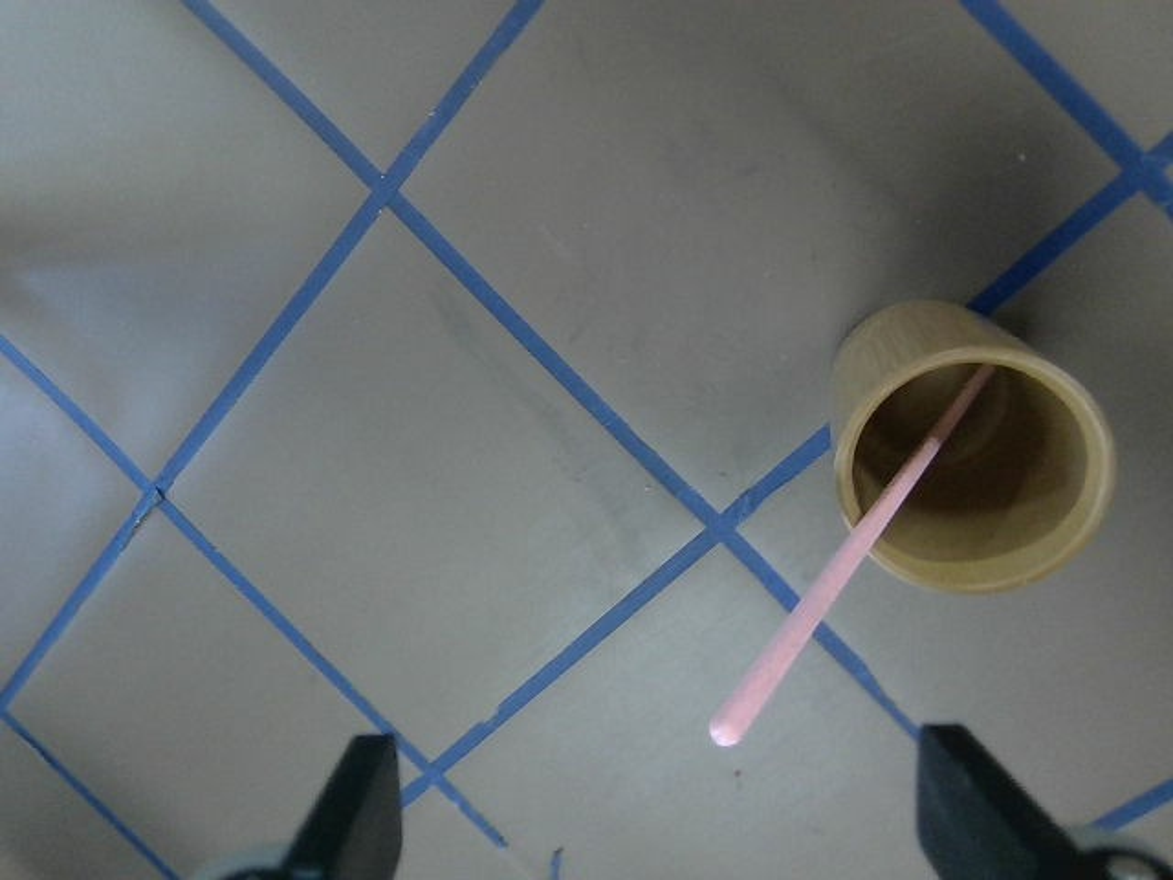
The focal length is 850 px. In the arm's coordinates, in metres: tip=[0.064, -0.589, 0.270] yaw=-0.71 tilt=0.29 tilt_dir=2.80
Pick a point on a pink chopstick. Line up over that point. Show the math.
Pink chopstick: pixel (735, 715)
Spot straight below the gripper: (762, 454)
Error right in the picture ≈ 0.009 m (as if seen from straight overhead; perspective puts the point's pixel left of the landing spot)
Error up in the picture ≈ -0.024 m
Picture right, in the arm's axes = (cos(yaw), sin(yaw)) = (cos(-0.71), sin(-0.71)) = (0.758, -0.652)
Picture up, in the arm's axes = (-sin(yaw), cos(yaw)) = (0.652, 0.758)
Move = error right × picture right + error up × picture up = 0.009 × (0.758, -0.652) + (-0.024) × (0.652, 0.758) = (-0.009, -0.024) m
Goal = tip + move = (0.064, -0.589) + (-0.009, -0.024) = (0.055, -0.613) m
Length of the move = √((-0.009)² + (-0.024)²) = 0.026 m
Lined up before the move (within 0.02 m)? 0.026 ≥ 0.02, so no
